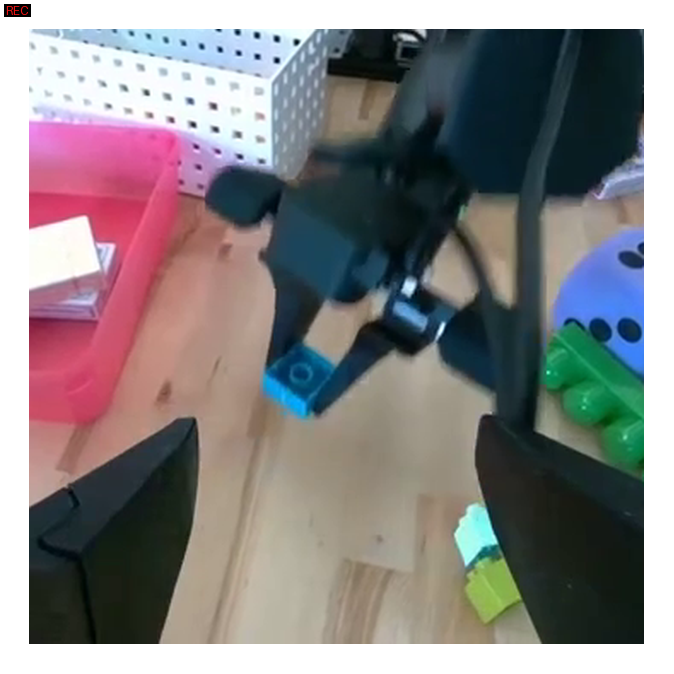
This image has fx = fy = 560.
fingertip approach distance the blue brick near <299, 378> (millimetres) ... 193
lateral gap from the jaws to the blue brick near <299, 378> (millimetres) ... 6 to the left
